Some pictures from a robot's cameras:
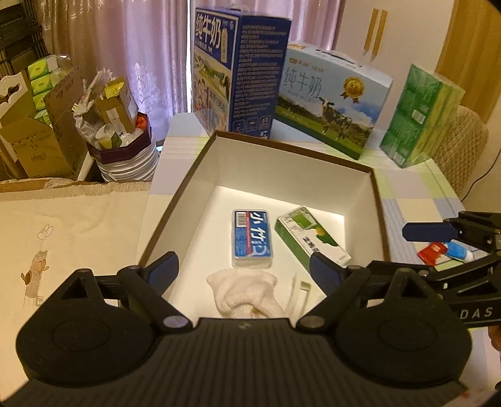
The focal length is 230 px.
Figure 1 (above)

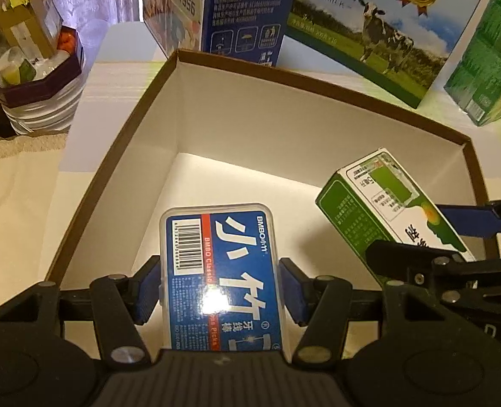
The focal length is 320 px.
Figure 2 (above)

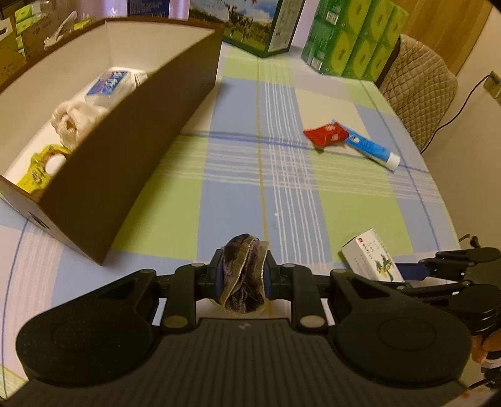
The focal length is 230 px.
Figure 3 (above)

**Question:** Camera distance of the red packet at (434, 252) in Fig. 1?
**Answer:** 33 centimeters

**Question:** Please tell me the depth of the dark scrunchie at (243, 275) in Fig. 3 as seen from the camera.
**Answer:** 12 centimeters

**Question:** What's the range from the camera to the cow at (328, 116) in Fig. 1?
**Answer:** 49 centimeters

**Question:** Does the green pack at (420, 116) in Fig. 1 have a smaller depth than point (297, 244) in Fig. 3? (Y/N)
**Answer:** N

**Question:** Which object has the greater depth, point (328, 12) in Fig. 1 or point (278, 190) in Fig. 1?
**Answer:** point (328, 12) in Fig. 1

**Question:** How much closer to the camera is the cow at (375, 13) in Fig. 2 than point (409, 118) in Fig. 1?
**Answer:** 10 centimeters

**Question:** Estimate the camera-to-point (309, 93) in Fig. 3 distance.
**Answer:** 43 centimeters

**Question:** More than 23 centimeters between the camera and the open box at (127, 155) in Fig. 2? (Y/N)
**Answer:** N

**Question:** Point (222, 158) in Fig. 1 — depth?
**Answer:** 37 centimeters

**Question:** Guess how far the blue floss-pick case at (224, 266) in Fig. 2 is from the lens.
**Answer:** 14 centimeters

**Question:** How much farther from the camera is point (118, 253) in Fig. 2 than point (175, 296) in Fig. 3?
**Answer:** 12 centimeters

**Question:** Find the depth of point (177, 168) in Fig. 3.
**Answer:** 27 centimeters

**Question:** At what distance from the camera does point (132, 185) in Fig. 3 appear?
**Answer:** 22 centimeters

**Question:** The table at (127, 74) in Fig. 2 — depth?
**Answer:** 34 centimeters

